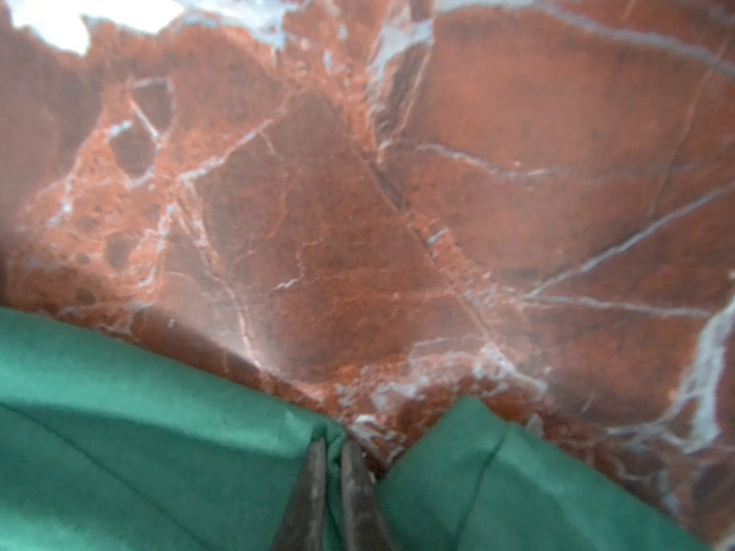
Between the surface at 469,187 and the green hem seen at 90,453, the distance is 13.0 centimeters.
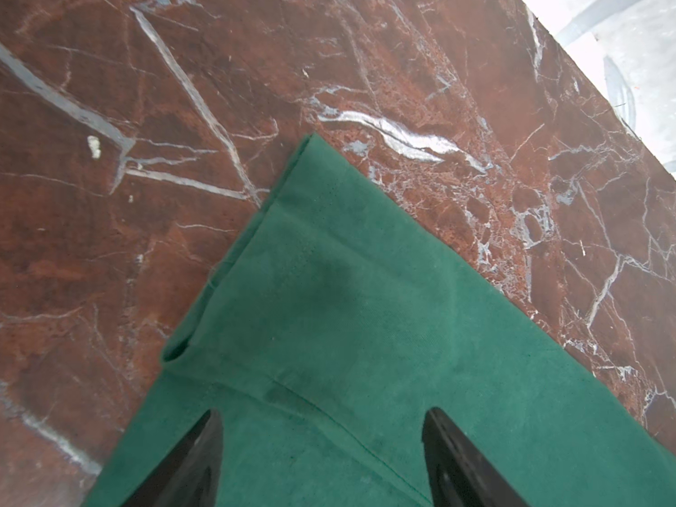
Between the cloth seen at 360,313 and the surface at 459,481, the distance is 8.9 centimeters.
